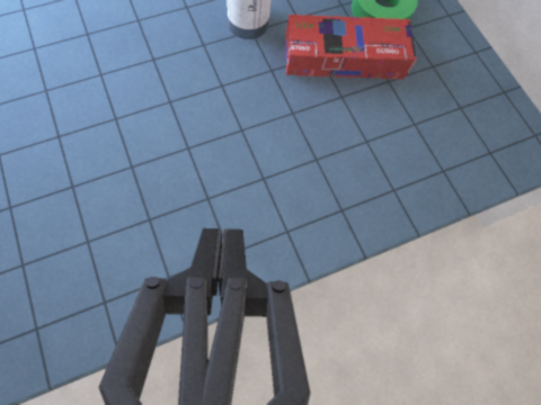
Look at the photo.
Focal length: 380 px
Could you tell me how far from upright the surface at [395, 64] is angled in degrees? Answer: 2°
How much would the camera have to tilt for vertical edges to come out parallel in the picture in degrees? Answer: 70°
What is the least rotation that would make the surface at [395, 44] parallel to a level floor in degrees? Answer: 0°
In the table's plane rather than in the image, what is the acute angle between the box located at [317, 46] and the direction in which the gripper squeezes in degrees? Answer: 1°
